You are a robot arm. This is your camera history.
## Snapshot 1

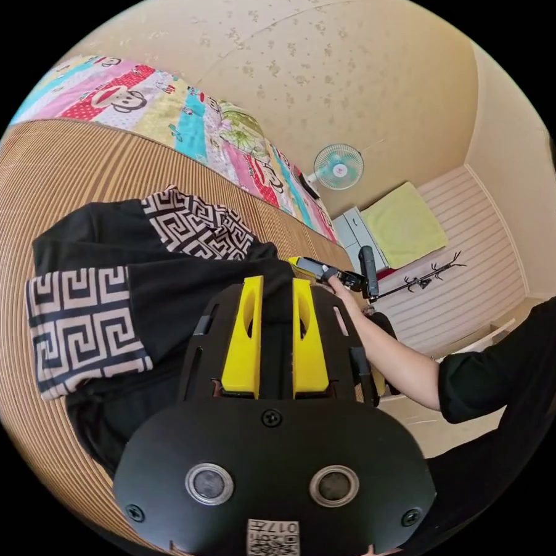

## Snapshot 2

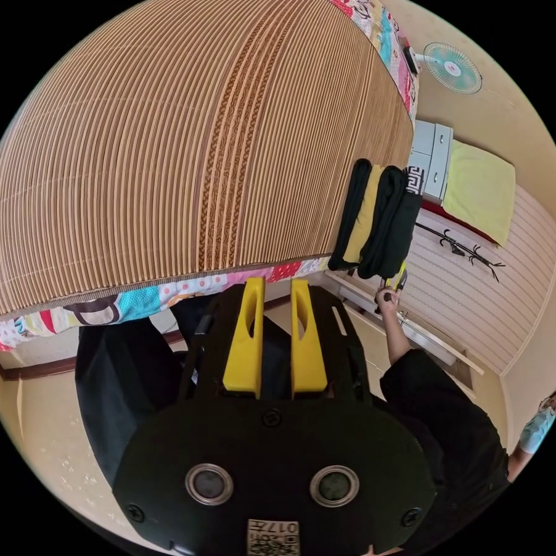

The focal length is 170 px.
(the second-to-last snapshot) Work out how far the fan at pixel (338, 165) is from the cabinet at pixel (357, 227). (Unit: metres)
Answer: Approximately 1.009 meters
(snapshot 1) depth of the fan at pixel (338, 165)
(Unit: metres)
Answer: Approximately 0.996 meters
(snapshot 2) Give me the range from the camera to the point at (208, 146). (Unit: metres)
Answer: Approximately 0.137 meters
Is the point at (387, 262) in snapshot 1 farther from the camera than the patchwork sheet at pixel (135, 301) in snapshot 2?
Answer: Yes
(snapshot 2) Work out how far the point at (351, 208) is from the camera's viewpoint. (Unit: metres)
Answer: Approximately 0.360 meters
